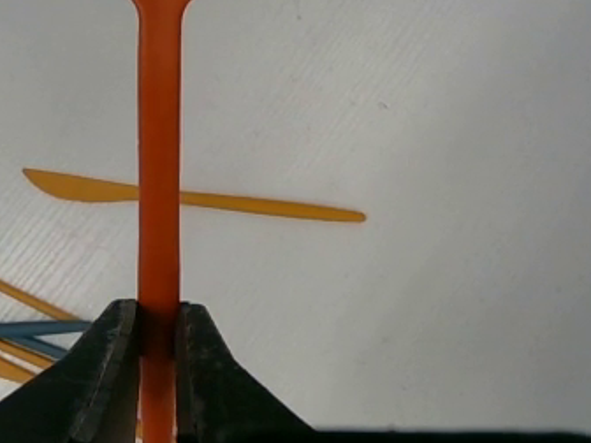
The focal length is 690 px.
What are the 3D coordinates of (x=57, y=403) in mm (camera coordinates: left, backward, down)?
(31, -85, 24)

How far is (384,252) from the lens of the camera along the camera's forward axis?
0.38 meters

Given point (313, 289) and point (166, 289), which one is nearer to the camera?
point (166, 289)

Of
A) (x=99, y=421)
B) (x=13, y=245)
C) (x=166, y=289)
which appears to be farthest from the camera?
(x=13, y=245)

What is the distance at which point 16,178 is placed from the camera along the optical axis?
0.36 m

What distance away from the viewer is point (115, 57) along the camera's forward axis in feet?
1.24

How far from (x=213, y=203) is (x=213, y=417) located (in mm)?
293

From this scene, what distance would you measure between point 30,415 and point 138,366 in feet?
0.17

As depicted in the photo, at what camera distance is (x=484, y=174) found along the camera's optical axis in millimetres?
392

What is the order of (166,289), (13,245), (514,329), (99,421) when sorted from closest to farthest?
(99,421) < (166,289) < (13,245) < (514,329)

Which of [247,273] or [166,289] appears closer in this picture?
[166,289]

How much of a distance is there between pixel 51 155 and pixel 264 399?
312 mm

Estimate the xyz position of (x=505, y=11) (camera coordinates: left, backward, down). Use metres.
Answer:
(-0.114, -0.402, -0.115)

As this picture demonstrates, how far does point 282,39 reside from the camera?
388 millimetres

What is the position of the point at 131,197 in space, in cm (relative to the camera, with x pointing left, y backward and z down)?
(9.0, -36.9, -1.3)

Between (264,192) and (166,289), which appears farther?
(264,192)

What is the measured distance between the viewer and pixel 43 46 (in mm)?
374

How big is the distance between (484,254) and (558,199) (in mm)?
50

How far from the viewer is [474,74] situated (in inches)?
15.61

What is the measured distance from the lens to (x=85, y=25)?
0.38 meters

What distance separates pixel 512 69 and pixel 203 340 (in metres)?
0.33

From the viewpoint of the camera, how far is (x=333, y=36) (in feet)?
1.28

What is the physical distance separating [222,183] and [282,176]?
33 millimetres
